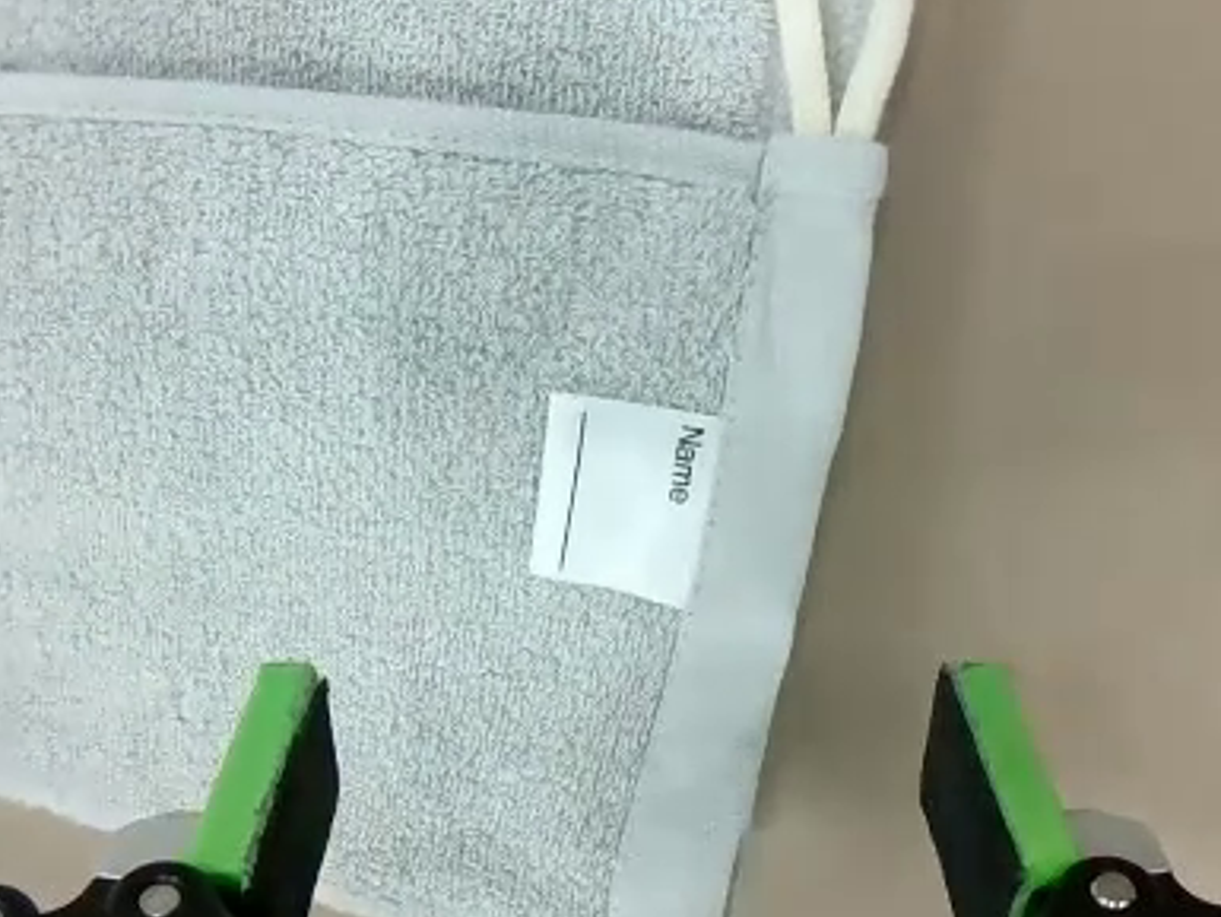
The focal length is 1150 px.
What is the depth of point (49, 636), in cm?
21.4
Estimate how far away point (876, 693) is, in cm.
19.1
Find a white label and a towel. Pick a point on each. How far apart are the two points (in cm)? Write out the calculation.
White label: at (629, 471), depth ~ 18.1 cm
Towel: at (122, 201), depth ~ 17.7 cm
Offset in the image plane ~ 9.4 cm
Depth offset = 18.1 - 17.7 = 0.4 cm
Distance = sqrt(offset in the image plane**2 + depth offset**2) = sqrt(9.4**2 + 0.4**2) = 9.4 cm
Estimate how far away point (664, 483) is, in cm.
18.1
